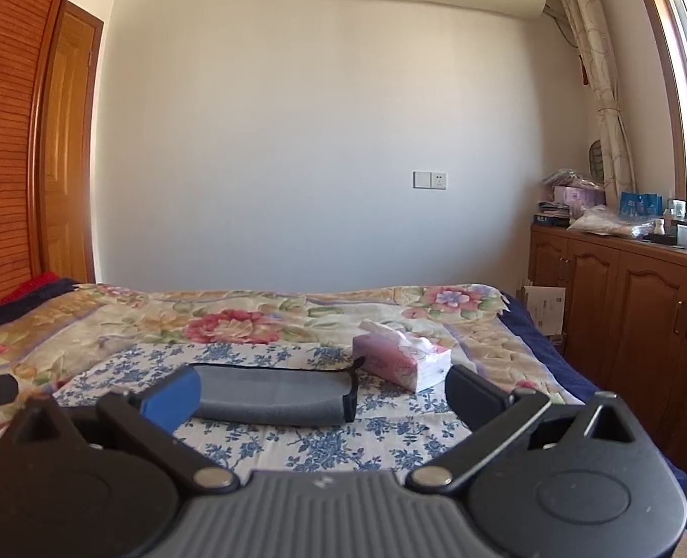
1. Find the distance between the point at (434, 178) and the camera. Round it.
Roughly 183 centimetres.
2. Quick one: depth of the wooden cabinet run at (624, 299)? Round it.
Roughly 106 centimetres.
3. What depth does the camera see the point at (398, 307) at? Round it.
Roughly 107 centimetres.
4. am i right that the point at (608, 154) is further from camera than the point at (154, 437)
Yes.
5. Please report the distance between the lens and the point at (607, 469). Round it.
Roughly 5 centimetres.
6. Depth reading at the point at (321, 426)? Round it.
Roughly 46 centimetres.
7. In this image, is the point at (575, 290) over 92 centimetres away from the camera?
Yes.
